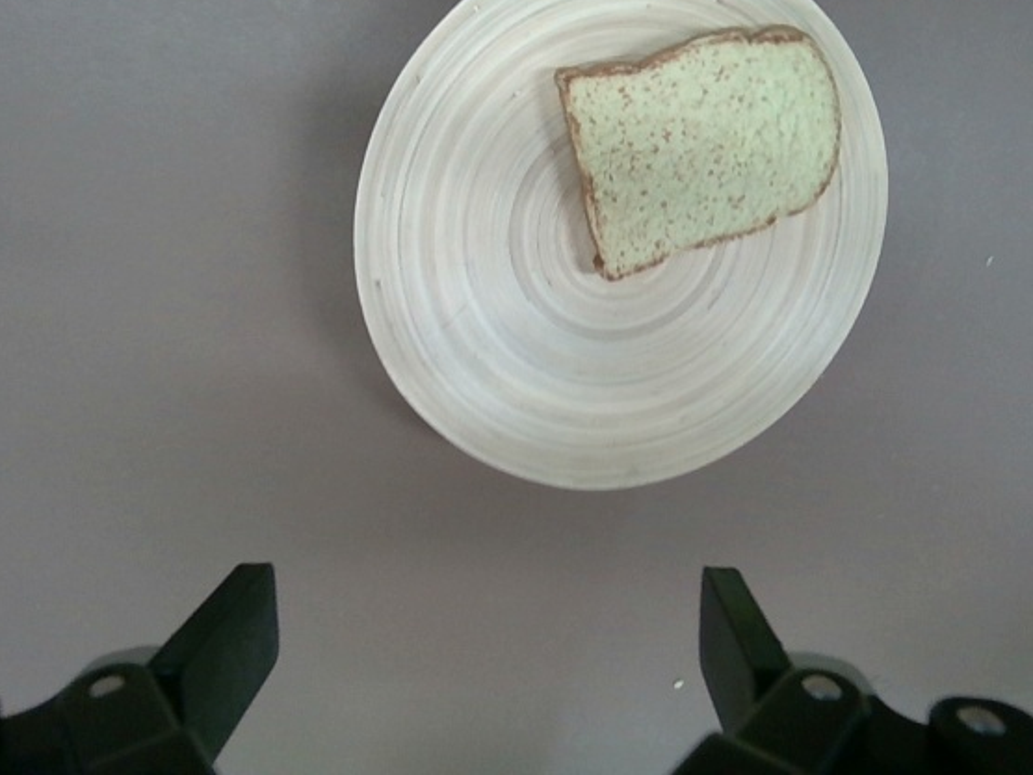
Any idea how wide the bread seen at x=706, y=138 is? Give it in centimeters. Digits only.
14.0

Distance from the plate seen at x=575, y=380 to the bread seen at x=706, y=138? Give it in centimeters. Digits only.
15.8

